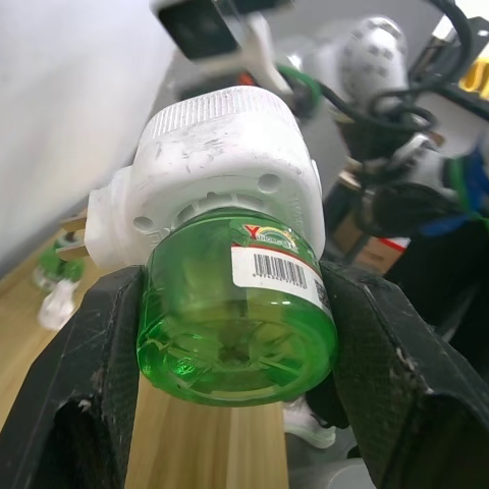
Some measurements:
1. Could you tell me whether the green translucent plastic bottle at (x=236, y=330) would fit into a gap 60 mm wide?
yes
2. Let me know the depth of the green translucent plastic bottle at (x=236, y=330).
around 75 mm
